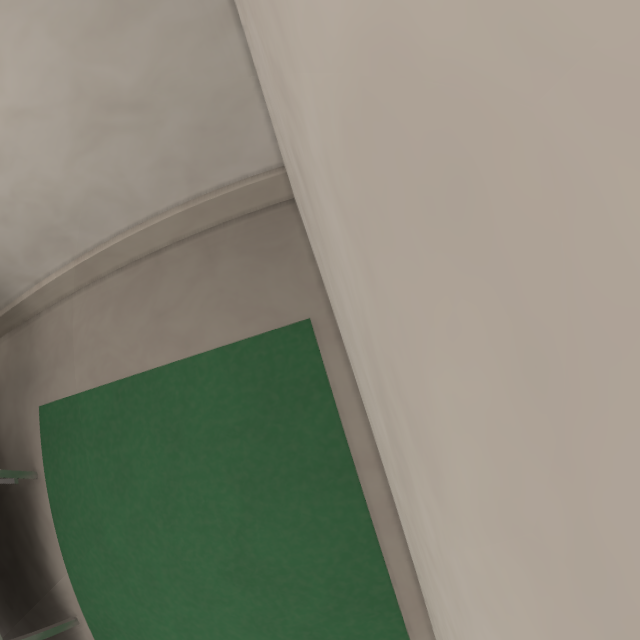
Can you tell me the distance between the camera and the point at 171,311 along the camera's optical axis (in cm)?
183.5

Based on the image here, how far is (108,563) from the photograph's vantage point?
127.2 cm

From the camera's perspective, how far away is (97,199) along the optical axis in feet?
4.956

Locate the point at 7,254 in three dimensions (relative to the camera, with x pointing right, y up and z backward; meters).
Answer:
(-2.300, 0.482, -1.459)

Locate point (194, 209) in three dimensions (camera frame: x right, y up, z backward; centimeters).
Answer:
(-80.8, 71.2, -183.1)

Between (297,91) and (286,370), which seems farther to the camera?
(286,370)

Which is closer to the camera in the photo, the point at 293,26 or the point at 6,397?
the point at 293,26

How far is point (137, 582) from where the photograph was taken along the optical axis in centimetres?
122.3

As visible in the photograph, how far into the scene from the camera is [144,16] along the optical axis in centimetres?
72.4

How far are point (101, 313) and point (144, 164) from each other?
1137 mm

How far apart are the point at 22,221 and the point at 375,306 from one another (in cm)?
233.3

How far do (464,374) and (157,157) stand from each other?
74.56 inches

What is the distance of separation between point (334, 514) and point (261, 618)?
0.785 metres

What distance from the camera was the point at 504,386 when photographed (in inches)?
3.81

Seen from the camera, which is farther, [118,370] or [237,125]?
[118,370]

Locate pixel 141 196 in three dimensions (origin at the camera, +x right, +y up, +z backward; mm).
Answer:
(-1117, 773, -1645)

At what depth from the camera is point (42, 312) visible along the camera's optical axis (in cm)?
205.7

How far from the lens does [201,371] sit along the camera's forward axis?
1.663 metres

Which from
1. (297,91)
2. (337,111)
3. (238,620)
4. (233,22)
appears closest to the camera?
(337,111)

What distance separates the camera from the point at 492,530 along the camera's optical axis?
12.9cm

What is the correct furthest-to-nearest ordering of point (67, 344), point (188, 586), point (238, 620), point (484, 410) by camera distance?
1. point (67, 344)
2. point (188, 586)
3. point (238, 620)
4. point (484, 410)

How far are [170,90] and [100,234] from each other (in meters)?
1.151

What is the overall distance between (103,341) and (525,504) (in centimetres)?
236.8
